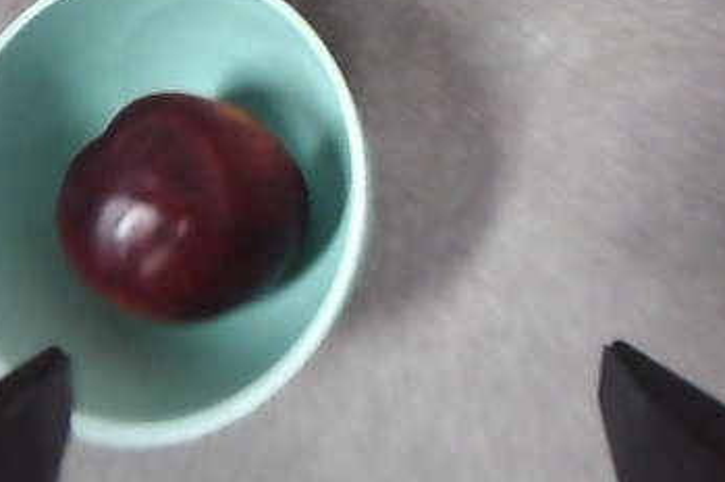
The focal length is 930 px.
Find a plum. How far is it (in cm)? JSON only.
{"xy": [181, 217], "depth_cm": 22.7}
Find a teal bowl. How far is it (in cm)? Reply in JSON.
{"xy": [140, 28], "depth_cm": 26.8}
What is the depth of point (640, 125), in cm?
25.1
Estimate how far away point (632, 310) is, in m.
0.25
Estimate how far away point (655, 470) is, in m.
0.10
